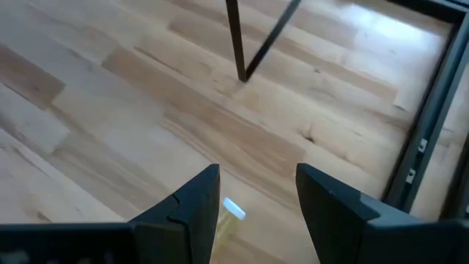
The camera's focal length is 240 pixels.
Compared with the jaws, the white cap at <230, 205> is off to the left.
Along the gripper's pointing direction, the white cap at <230, 205> lies ahead of the fingertips by 11.2 cm.
In the wrist view, the vertical jog that puts the tool tip in line with the white cap at <230, 205> is 10.6 cm down.
